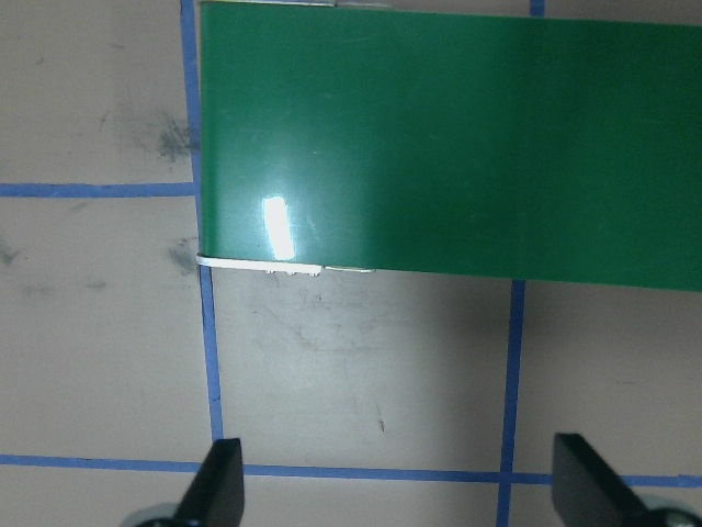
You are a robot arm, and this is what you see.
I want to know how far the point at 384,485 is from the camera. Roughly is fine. Close to 43 cm.
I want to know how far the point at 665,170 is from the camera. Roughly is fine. Close to 30 cm.
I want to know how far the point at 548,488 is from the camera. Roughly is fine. Close to 42 cm.
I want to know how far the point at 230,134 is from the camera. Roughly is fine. Close to 31 cm.
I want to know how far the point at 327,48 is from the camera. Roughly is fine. Close to 29 cm.
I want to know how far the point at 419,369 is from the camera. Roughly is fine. Close to 40 cm.
